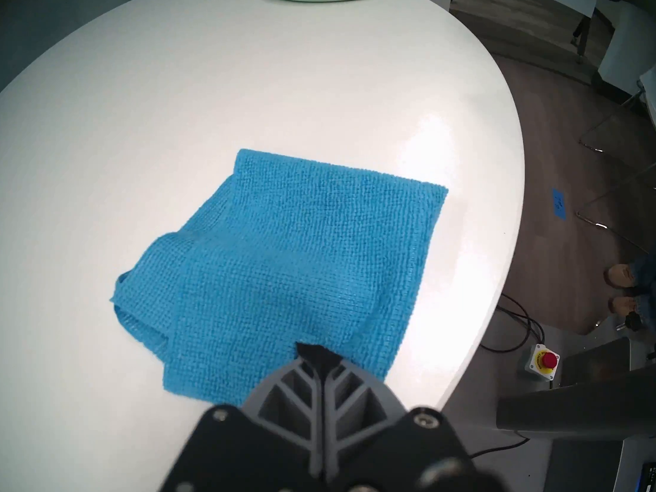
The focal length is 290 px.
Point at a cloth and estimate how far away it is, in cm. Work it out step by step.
Pixel: (303, 251)
Edge pixels: (143, 255), (411, 311)
Size in the image = √((411 - 143)² + (311 - 255)²) = 274 px
Physical size ≈ 12.4 cm
Depth = focal length · physical size / size in the image = 290 · 12.4 / 274 = 13.1 cm
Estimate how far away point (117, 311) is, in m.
0.128
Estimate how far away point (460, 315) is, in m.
0.131
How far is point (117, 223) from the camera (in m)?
0.169
